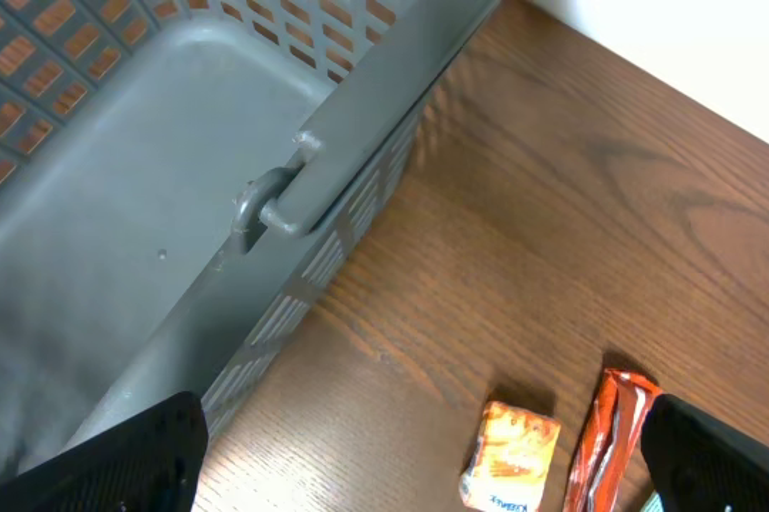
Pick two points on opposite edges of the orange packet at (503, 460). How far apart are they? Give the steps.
True size ≈ 5.1 cm
Edge pixels: (476, 452), (546, 473)
Size in the image = √((546 − 476)² + (473 − 452)²) = 73 px
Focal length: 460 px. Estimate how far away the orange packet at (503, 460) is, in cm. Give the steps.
Depth = focal length × true size ÷ size in the image = 460 × 5.1 ÷ 73 = 32.1 cm
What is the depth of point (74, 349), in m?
0.304
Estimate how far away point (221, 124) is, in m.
0.344
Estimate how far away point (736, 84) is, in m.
0.389
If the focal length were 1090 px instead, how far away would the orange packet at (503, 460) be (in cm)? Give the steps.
Depth = focal length × true size ÷ size in the image = 1090 × 5.1 ÷ 73 = 76.2 cm
